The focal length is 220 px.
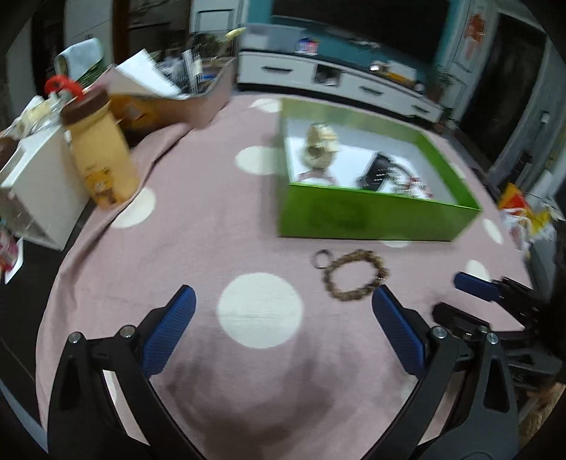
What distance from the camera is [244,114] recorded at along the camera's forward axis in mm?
384

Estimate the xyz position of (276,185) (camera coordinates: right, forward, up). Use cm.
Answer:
(-0.9, 27.0, 4.9)

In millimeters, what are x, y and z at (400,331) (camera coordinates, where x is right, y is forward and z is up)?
(50, 74, -45)

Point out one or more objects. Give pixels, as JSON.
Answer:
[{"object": "yellow bear bottle", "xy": [99, 156]}, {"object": "white box", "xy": [32, 184]}]

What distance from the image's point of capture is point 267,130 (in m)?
0.357

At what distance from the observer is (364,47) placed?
56.18 inches

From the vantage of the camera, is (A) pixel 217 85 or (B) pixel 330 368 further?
(A) pixel 217 85

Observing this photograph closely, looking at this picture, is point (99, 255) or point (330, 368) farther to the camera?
point (99, 255)

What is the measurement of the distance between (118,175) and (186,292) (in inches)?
7.60

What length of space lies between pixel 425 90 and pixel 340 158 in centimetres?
237.1

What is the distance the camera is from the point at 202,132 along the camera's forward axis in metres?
0.328

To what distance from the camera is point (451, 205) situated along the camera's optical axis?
19.3 cm

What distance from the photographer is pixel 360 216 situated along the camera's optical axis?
0.664 ft

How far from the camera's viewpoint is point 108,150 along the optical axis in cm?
16.9

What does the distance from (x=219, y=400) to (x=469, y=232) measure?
43.6cm

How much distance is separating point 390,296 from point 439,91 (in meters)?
2.671

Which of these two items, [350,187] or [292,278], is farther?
[350,187]

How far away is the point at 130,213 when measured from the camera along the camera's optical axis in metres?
0.210
